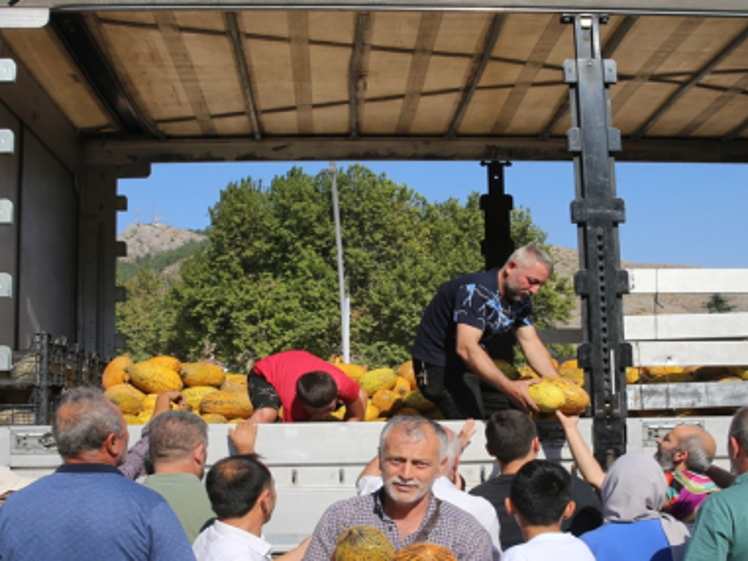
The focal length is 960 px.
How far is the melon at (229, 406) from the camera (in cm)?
601.2
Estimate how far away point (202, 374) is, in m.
6.574
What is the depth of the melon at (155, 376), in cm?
645.3
